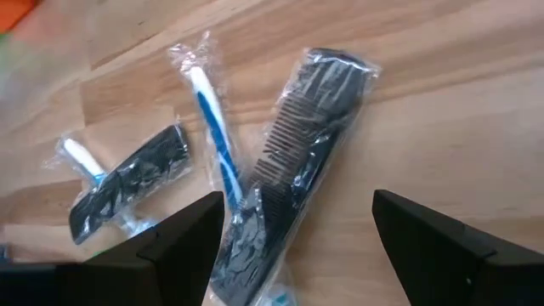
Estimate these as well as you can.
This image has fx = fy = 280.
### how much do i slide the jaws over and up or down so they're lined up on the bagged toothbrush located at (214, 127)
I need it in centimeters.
4.6 cm left, 1.4 cm up

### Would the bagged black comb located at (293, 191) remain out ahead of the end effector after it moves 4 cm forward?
no

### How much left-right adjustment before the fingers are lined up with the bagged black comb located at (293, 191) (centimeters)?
0.3 cm left

